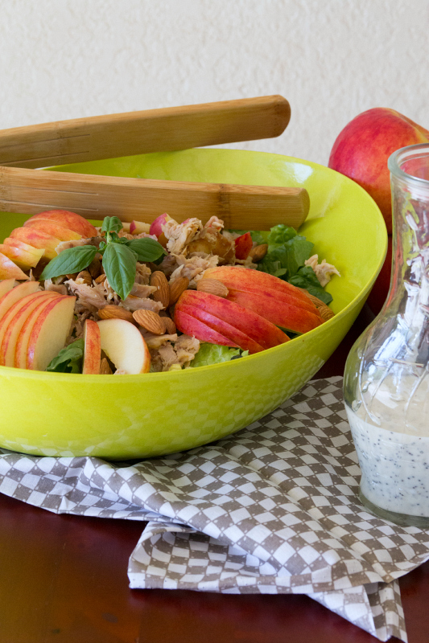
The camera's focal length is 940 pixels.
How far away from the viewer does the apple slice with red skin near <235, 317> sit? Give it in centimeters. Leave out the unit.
62.2
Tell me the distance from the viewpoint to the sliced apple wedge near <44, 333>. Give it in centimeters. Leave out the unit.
59.7
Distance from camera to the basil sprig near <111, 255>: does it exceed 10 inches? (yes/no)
Yes
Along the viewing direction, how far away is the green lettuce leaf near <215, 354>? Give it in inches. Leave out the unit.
24.7
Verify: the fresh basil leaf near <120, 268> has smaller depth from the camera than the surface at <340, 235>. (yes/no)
Yes
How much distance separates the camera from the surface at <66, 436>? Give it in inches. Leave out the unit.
22.3
